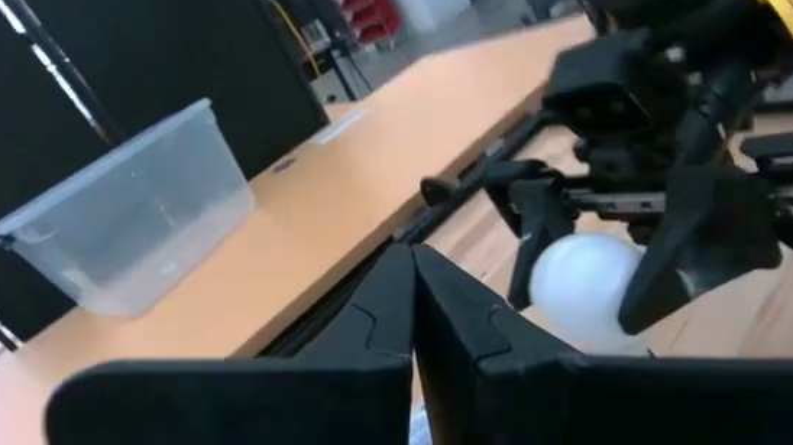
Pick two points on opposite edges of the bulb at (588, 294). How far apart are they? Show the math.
Physical span ≈ 4.6 cm
Endpoints: (530, 294), (624, 294)
Span in the image = 624 - 530 = 94 px
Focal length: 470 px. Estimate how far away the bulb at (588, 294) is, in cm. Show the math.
Depth = focal length * physical span / span in the image = 470 * 4.6 / 94 = 23.0 cm
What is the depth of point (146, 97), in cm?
126.3
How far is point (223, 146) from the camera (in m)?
1.080
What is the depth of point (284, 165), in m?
1.343
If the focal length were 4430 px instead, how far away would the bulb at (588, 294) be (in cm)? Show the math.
Depth = focal length * physical span / span in the image = 4430 * 4.6 / 94 = 216.8 cm
